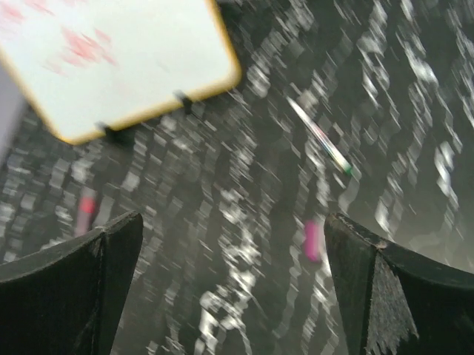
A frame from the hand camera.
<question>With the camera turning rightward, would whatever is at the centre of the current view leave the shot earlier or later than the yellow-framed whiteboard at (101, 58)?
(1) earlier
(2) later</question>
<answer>2</answer>
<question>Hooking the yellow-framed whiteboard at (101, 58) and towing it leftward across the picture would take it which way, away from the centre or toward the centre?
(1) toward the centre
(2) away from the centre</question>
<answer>2</answer>
